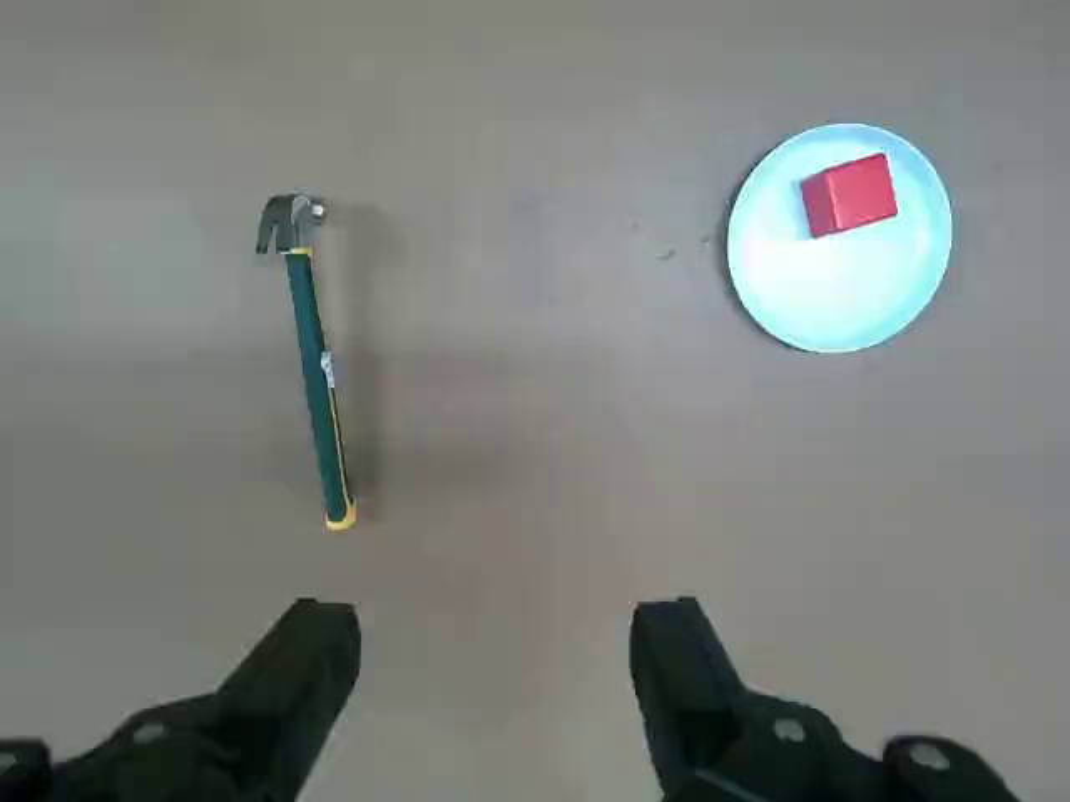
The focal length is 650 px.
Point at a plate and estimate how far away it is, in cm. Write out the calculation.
Position in the image: (838, 293)
Endpoints: (840, 124), (840, 351)
Size in pixels = 351 - 124 = 227 px
Real size ≈ 18.4 cm
Distance from the camera = focal length * real size / size in pixels = 650 * 18.4 / 227 = 52.7 cm
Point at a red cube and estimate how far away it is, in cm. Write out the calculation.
Position in the image: (848, 196)
Endpoints: (840, 166), (857, 225)
Size in pixels = sqrt((857 - 840)^2 + (225 - 166)^2) = 61 px
Real size ≈ 4.7 cm
Distance from the camera = focal length * real size / size in pixels = 650 * 4.7 / 61 = 50.1 cm
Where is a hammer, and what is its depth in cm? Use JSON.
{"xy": [288, 216], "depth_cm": 49.6}
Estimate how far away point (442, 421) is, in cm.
57.4
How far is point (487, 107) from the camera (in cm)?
53.0
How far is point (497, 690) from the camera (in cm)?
61.8
